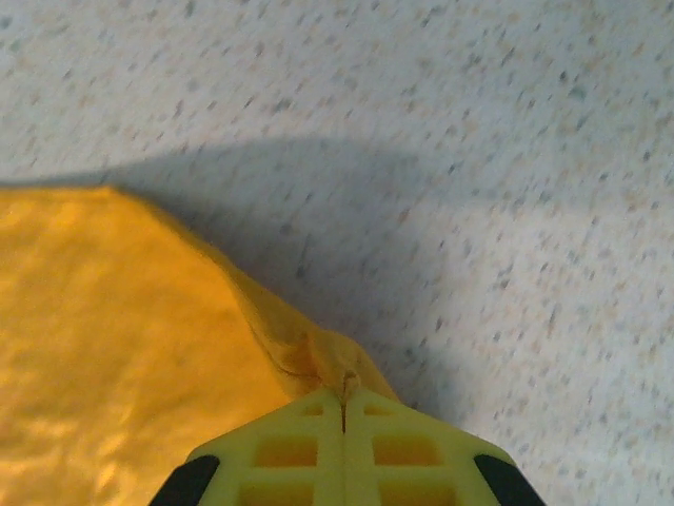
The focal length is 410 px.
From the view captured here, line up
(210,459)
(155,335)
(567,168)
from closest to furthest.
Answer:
(210,459), (567,168), (155,335)

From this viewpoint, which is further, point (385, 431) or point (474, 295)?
point (474, 295)

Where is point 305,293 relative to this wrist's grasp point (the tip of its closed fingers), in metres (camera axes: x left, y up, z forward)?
(0.014, 0.021, 0.064)

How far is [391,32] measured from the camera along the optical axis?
139mm

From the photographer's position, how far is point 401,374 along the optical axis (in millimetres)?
159

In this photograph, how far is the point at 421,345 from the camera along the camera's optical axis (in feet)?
0.513

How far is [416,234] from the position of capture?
0.150 metres

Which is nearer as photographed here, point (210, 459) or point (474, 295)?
point (210, 459)

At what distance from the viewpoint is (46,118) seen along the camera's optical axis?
0.511 ft

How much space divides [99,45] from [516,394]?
20.3 centimetres

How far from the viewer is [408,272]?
152 mm

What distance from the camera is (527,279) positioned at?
0.149 metres

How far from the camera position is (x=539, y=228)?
5.72 inches

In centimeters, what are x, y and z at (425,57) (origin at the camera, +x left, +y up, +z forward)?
(-3.0, 6.8, 14.0)

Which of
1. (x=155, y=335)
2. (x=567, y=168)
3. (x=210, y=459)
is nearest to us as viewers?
(x=210, y=459)

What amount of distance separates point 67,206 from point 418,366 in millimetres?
149

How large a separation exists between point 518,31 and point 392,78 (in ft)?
0.144

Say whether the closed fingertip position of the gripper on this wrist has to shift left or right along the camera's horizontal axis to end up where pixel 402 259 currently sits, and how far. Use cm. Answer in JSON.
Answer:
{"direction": "right", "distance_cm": 2.2}

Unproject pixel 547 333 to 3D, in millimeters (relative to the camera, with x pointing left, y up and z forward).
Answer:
(-77, -28, 151)

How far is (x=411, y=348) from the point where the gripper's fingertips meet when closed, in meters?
0.069

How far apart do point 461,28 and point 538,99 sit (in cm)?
3.5

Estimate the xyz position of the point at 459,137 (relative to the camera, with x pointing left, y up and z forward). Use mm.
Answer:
(-42, 42, 143)

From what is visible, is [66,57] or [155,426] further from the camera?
[155,426]

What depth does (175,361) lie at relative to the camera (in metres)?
0.167

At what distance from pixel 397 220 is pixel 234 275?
0.199 ft

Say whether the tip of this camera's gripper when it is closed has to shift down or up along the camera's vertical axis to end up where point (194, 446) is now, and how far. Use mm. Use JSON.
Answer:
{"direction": "down", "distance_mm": 44}

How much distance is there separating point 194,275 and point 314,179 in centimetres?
5.9
